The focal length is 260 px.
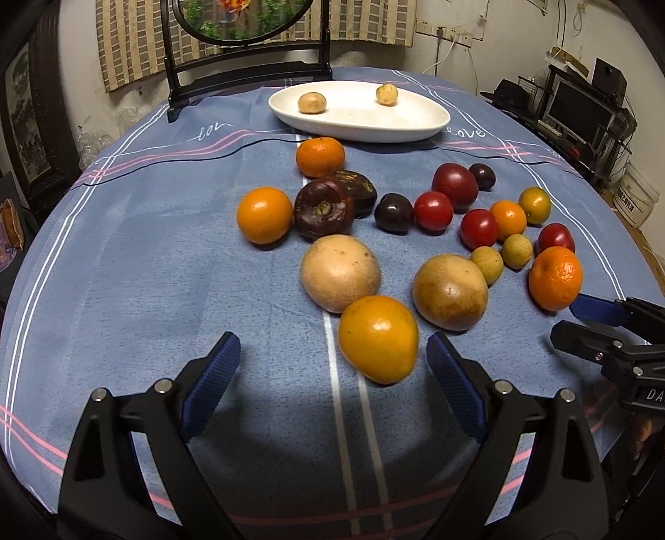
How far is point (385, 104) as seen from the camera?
1.196ft

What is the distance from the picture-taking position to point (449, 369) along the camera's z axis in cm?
8.5

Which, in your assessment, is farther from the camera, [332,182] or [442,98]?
[442,98]

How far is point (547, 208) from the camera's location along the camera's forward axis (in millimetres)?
176

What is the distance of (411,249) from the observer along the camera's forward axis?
6.74 inches

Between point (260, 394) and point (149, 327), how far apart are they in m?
0.084

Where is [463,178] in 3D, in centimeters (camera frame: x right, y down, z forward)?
(10.6, -6.9, 18.0)

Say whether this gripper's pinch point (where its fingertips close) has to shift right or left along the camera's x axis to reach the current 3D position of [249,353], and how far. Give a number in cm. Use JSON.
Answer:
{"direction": "left", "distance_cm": 4.3}

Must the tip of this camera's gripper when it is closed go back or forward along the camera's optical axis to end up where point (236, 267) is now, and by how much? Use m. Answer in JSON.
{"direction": "forward", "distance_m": 0.027}

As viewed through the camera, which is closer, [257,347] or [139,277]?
[257,347]

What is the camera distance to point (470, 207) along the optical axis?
0.671ft

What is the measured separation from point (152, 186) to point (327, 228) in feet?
0.681

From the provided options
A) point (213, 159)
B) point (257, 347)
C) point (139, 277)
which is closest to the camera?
point (257, 347)

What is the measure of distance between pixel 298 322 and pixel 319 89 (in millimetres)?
402

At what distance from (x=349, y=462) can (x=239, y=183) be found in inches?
8.89

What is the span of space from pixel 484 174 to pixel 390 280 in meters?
0.167

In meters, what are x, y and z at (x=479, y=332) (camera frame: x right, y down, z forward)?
(0.087, 0.041, 0.130)

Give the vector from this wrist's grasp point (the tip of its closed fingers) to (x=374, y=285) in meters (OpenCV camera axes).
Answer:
(0.022, -0.023, 0.000)

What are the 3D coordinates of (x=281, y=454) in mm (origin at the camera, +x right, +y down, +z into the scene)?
(-23, 85, 89)

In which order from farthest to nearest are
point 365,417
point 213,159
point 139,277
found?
1. point 213,159
2. point 139,277
3. point 365,417

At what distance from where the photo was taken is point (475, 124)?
34.2cm

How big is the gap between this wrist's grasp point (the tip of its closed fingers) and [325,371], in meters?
0.022

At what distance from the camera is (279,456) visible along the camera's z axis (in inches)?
3.46

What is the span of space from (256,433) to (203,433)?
0.028m

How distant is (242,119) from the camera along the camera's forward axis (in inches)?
12.73

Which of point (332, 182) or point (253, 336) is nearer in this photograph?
point (253, 336)

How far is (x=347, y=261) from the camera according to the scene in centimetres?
12.8
